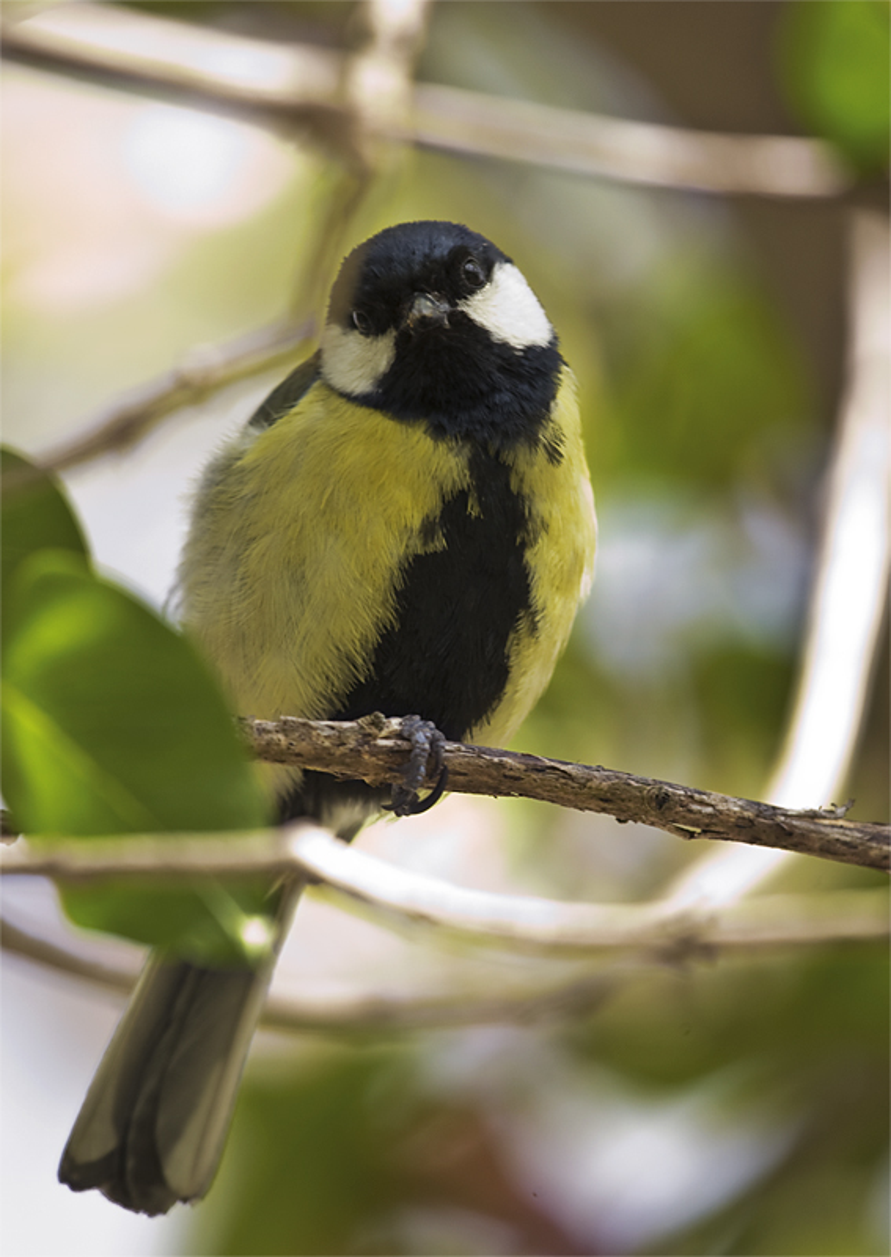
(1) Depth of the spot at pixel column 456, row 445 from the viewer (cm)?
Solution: I'd say 22.9 cm.
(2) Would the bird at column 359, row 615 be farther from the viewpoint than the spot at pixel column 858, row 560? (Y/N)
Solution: N
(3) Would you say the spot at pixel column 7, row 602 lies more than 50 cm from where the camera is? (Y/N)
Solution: N
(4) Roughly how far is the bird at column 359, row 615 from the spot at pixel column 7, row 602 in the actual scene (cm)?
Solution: About 5.1 cm apart.
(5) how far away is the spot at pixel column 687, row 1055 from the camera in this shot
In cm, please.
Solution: 28.4 cm or so.
